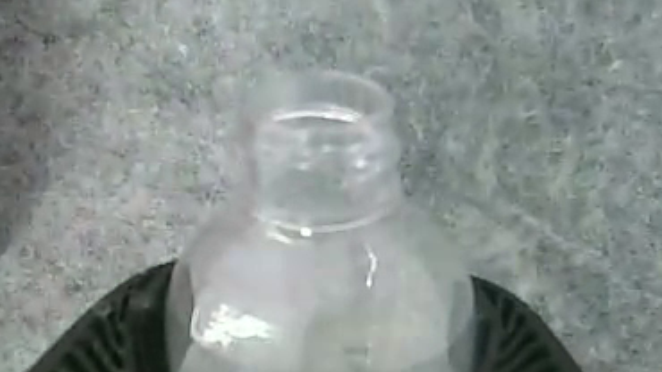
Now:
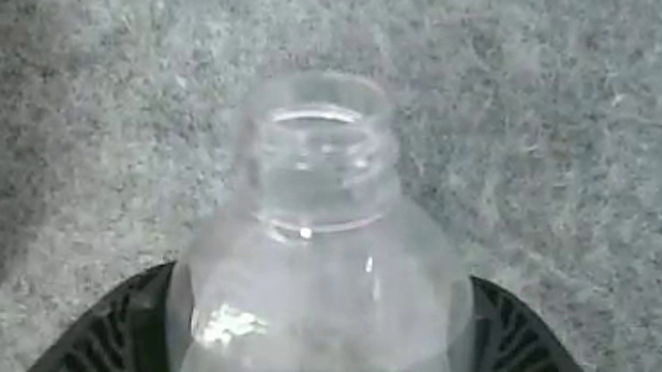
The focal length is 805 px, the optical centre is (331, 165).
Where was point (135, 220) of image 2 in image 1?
[137, 186]
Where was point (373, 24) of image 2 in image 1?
out of view
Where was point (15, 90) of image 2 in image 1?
[17, 57]
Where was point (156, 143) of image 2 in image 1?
[158, 110]
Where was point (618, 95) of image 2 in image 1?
[615, 61]
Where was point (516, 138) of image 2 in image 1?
[514, 104]
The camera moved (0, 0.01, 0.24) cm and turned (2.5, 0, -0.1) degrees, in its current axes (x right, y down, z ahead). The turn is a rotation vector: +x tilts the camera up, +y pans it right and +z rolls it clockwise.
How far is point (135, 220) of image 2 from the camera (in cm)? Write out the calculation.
Same point in image 1: (137, 186)
Lens distortion: small
Without the rotation = (137, 186) rotated by (-2.5, 0, 0.1) degrees = (137, 221)
Parallax in x = 137 - 135 = 2 px, too small to triangulate
Estimated depth ≈ 18.8 cm
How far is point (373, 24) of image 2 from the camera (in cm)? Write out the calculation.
Same point in image 1: out of view, so can't triangulate
Estimated depth ≈ 19.1 cm
